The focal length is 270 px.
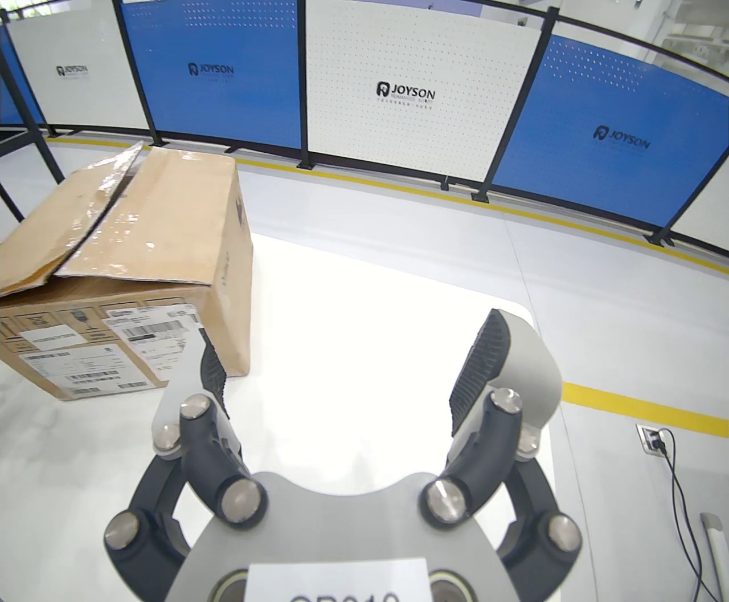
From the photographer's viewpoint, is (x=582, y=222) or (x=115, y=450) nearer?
(x=115, y=450)

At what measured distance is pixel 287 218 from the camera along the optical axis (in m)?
1.75

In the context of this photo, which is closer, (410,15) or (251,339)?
(251,339)

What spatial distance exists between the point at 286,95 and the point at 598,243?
2.59m

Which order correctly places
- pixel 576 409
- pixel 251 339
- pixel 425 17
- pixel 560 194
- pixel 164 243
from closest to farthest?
pixel 164 243 → pixel 251 339 → pixel 576 409 → pixel 425 17 → pixel 560 194

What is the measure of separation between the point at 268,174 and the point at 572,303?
7.317ft

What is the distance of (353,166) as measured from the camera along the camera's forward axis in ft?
7.58

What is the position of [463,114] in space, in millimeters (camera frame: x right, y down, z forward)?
(817, -1389, 1876)

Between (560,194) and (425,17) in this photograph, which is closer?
(425,17)

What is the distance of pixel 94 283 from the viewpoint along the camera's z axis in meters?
0.25

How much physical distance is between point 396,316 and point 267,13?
7.892 ft

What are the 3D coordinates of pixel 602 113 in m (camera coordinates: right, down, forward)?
(1.685, -1.305, 1.628)

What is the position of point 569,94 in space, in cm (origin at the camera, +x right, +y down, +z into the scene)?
(144.0, -140.9, 161.8)

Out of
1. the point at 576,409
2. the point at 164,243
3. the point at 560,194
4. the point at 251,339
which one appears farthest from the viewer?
the point at 560,194

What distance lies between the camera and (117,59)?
195.7 cm

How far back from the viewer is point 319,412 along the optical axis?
1.141 feet

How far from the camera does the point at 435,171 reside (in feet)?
7.23

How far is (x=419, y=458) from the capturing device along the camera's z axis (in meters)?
0.32

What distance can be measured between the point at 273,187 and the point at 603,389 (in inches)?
89.10

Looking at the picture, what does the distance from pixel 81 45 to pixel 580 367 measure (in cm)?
400.9

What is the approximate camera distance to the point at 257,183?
2025 mm

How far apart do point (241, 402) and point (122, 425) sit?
0.431 ft

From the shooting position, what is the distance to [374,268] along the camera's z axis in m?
0.53
